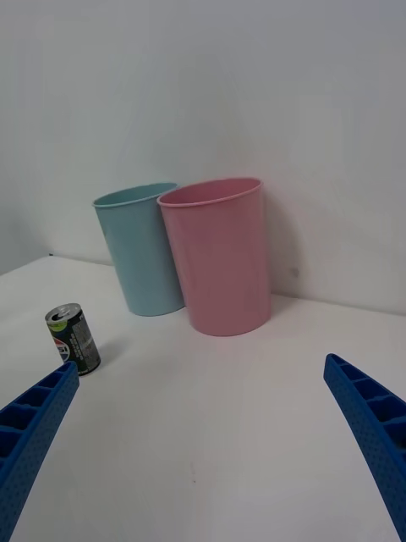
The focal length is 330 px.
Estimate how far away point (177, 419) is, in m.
0.401
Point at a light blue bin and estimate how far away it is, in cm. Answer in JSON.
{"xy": [134, 230], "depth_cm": 56.2}
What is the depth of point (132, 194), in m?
0.682
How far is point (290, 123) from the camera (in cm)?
48.7
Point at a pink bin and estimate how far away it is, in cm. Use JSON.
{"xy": [217, 243], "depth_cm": 47.0}
